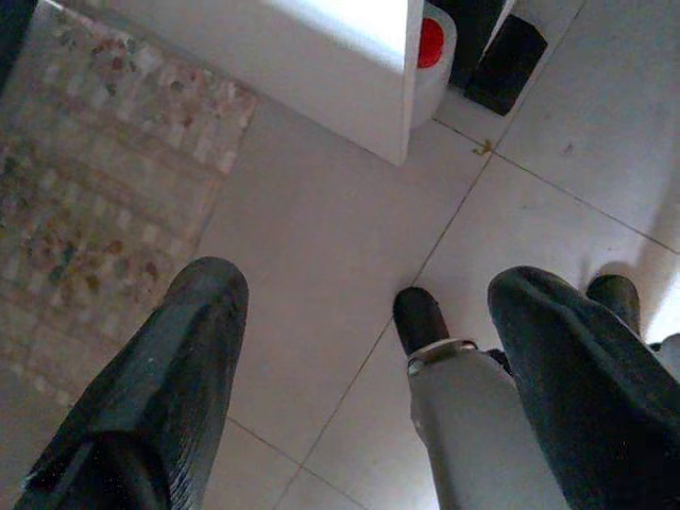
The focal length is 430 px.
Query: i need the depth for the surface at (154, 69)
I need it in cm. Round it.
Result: 69 cm
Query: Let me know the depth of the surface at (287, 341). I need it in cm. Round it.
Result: 68 cm
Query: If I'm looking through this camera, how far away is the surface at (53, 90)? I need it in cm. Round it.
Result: 72 cm
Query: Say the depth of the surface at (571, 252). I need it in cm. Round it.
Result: 61 cm
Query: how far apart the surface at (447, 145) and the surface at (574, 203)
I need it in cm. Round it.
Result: 20 cm
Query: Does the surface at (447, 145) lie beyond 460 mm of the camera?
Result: Yes
